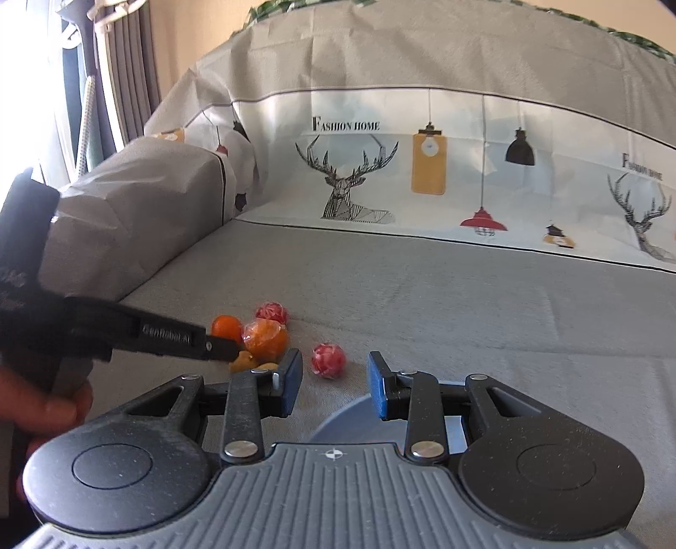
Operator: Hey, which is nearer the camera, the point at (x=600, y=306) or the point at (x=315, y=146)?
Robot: The point at (x=600, y=306) is closer to the camera.
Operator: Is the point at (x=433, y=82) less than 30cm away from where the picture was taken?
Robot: no
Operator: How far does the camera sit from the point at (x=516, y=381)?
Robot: Looks like 24.2cm.
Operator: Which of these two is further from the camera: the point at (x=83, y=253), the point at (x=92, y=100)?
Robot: I'd go with the point at (x=92, y=100).
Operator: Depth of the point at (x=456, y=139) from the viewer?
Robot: 48.0cm or so.
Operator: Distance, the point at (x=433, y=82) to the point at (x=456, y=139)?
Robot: roughly 11.2cm
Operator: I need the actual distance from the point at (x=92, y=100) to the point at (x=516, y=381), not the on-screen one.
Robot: Roughly 97.4cm.
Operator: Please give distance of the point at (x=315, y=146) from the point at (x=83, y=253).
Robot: Looks like 44.2cm.
